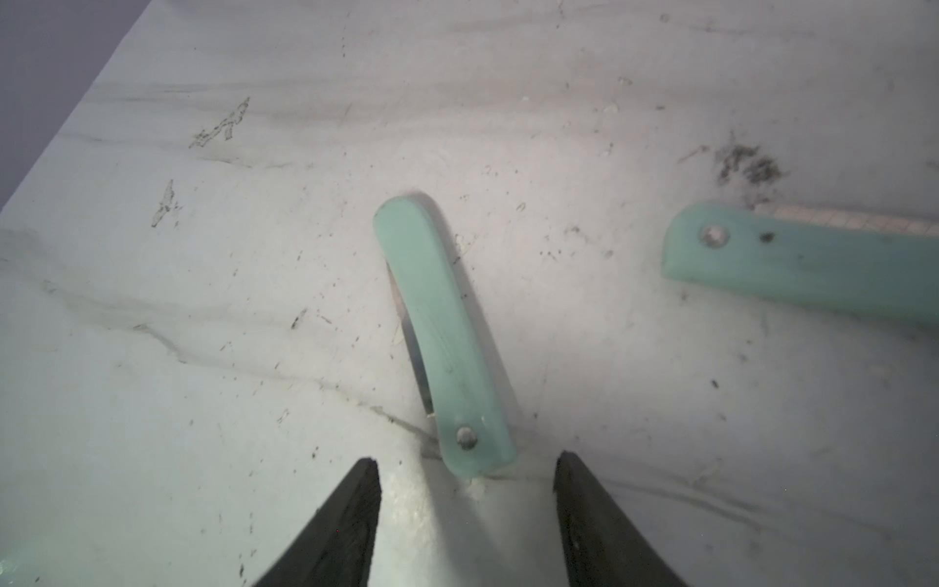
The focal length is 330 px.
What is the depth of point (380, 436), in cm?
11.7
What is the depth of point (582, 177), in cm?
11.6
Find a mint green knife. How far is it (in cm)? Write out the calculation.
Pixel: (441, 330)
Endpoints: (402, 196), (485, 475)
Apparent size = √((485 − 402)² + (475 − 196)²) = 291 px
Real size ≈ 9.7 cm
Distance from the camera = focal length × real size / apparent size = 330 × 9.7 / 291 = 11.0 cm
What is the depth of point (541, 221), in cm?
11.7
